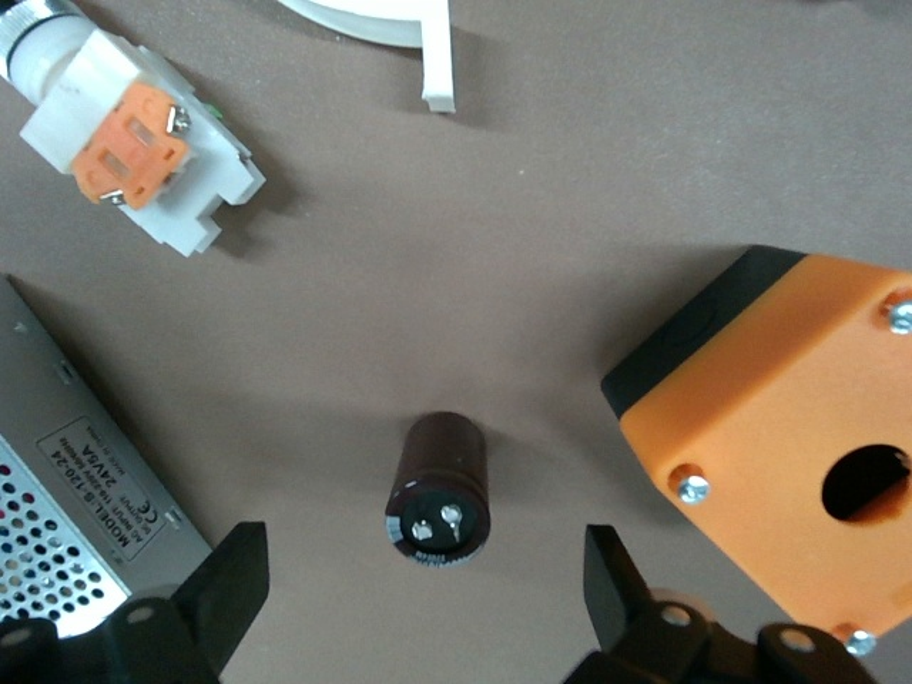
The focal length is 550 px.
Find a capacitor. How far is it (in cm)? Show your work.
Position in the image: (441, 492)
Edges: (392, 488), (488, 488)
Span in the image = 488 - 392 = 96 px
True span: about 2.7 cm
Distance = focal length * true span / span in the image = 550 * 2.7 / 96 = 15.5 cm
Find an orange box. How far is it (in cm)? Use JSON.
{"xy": [784, 441], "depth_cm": 12.3}
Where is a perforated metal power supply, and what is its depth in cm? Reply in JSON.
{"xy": [70, 486], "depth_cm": 16.9}
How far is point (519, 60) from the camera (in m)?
0.161
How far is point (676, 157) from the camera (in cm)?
16.8
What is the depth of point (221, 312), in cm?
18.5
